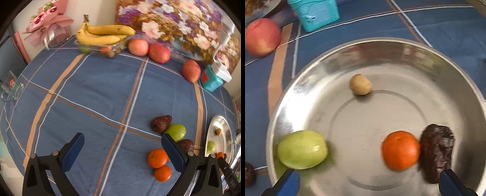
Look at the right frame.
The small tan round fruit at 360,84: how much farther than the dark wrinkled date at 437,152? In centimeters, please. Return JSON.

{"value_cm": 5.9}

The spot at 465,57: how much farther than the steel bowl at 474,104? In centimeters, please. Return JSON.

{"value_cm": 6.4}

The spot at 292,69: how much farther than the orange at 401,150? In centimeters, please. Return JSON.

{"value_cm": 10.1}

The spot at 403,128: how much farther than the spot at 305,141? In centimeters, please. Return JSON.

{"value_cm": 2.6}

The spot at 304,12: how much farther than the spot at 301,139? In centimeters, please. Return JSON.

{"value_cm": 10.6}

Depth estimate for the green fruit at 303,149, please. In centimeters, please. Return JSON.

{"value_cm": 14.0}

